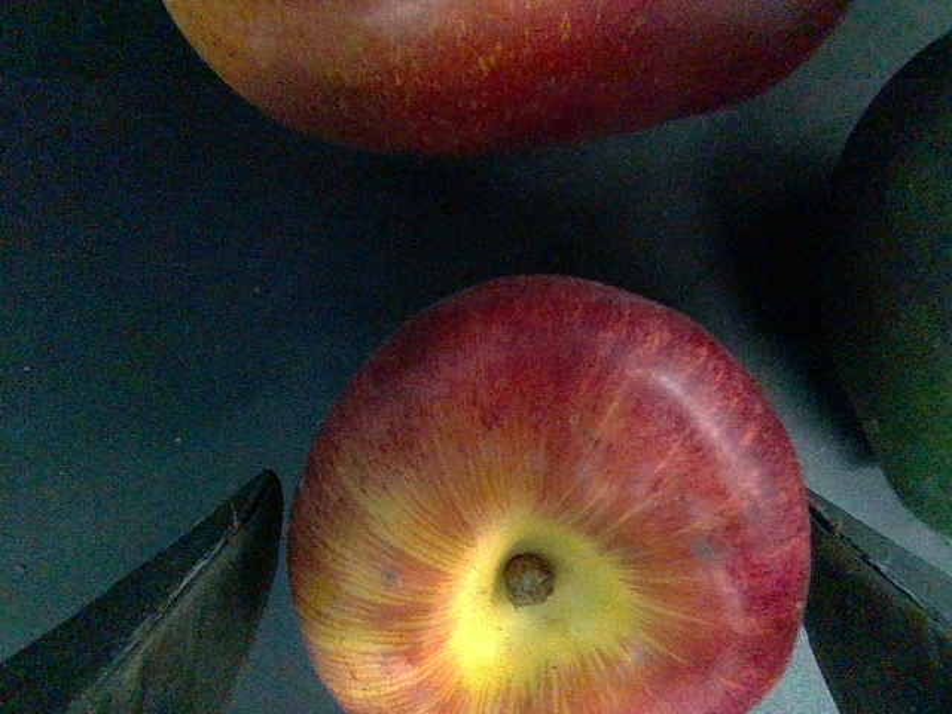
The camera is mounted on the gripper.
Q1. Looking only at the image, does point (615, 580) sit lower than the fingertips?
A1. Yes.

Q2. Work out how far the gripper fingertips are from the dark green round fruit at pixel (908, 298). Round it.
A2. About 0.07 m.

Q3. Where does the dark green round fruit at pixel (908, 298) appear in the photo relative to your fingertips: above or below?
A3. Above.

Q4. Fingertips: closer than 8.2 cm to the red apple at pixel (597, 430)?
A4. yes

